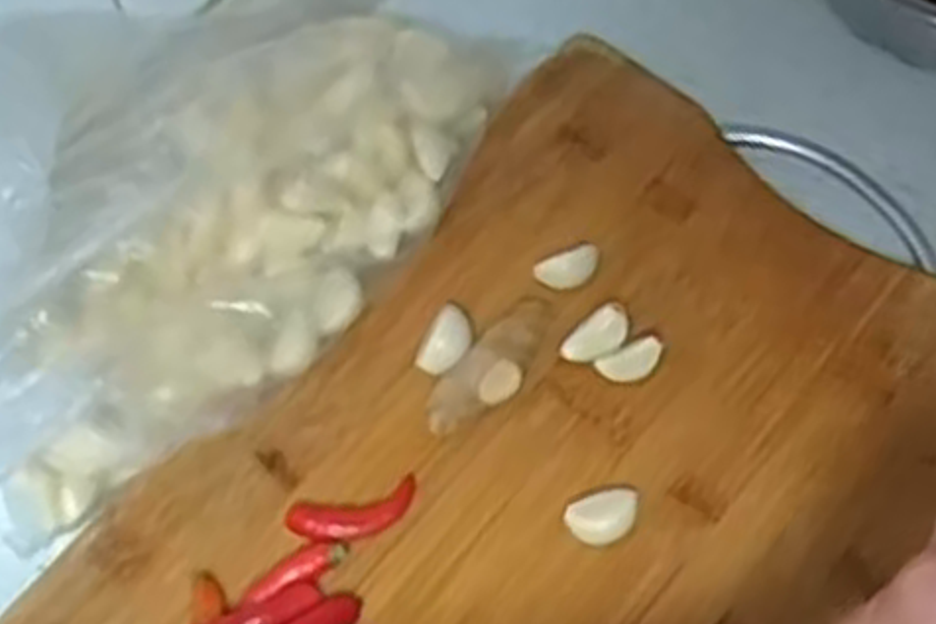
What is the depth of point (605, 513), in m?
0.475
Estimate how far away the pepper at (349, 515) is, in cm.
48.4
